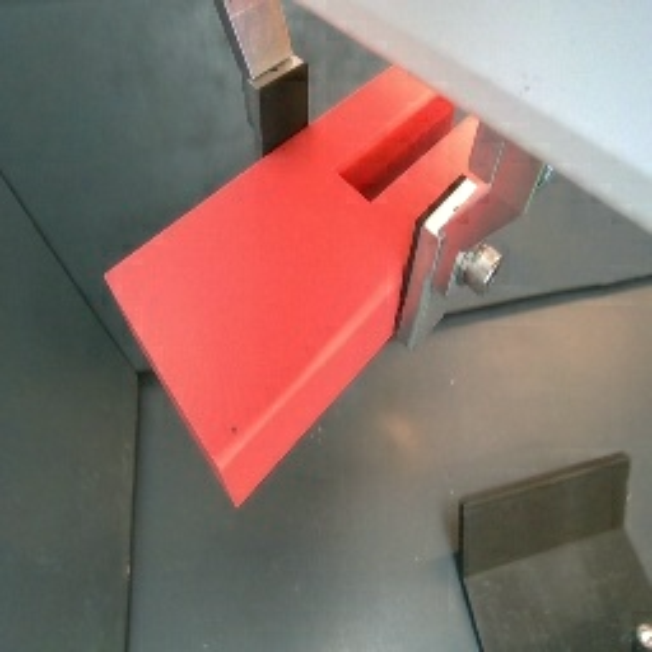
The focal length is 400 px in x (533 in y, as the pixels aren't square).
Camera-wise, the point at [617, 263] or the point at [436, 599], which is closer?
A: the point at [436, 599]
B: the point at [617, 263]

A

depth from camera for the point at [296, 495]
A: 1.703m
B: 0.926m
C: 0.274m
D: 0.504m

C

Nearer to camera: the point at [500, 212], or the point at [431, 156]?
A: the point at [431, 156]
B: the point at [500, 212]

B

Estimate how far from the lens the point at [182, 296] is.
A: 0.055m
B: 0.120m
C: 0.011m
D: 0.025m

B

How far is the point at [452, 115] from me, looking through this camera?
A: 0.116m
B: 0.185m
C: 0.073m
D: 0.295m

B

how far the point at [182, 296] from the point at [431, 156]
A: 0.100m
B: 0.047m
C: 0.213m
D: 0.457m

A

